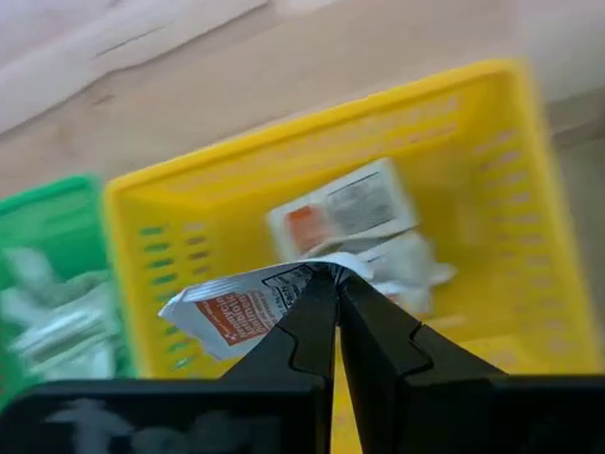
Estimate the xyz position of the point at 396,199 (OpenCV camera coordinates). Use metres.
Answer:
(0.040, -0.012, 0.176)

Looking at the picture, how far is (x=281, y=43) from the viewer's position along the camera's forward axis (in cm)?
19.6

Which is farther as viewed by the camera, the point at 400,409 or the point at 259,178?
the point at 259,178

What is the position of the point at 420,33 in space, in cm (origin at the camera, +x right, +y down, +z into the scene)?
(5.2, -8.5, 17.9)

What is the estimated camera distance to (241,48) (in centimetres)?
20.2

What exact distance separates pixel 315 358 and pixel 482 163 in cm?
13.1

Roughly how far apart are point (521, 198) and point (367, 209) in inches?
2.52

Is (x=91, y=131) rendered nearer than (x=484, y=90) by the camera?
No

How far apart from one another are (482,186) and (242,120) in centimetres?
11.5

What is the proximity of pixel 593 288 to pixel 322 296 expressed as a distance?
0.136m

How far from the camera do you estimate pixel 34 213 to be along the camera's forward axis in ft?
0.611

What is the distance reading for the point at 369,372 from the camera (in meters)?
0.077

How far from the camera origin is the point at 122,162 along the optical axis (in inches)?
8.76

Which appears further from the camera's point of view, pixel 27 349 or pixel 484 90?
pixel 27 349

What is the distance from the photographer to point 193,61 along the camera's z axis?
0.209 metres

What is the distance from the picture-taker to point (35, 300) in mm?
221

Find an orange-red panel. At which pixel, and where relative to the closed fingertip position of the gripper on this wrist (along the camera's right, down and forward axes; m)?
[235, 307], offset (-0.032, 0.006, 0.016)

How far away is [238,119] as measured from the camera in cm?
20.3
